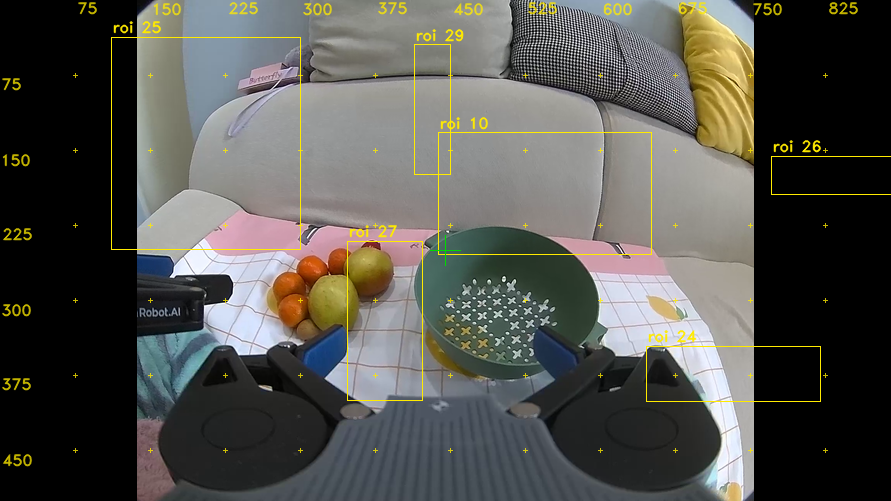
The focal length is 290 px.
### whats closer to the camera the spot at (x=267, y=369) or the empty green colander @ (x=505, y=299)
Of the spot at (x=267, y=369) and the empty green colander @ (x=505, y=299), the lower depth value goes to the spot at (x=267, y=369).

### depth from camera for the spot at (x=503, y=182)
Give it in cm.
The spot at (x=503, y=182) lies at roughly 48.9 cm from the camera.

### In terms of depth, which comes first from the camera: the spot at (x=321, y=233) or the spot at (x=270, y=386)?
For the spot at (x=321, y=233) versus the spot at (x=270, y=386), closer to the camera is the spot at (x=270, y=386).

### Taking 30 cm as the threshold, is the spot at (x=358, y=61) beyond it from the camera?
yep

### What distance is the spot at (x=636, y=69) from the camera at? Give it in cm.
Measured from the camera, the spot at (x=636, y=69) is 39.4 cm away.

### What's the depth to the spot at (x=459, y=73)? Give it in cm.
Along the camera's viewing axis, the spot at (x=459, y=73) is 47.3 cm out.

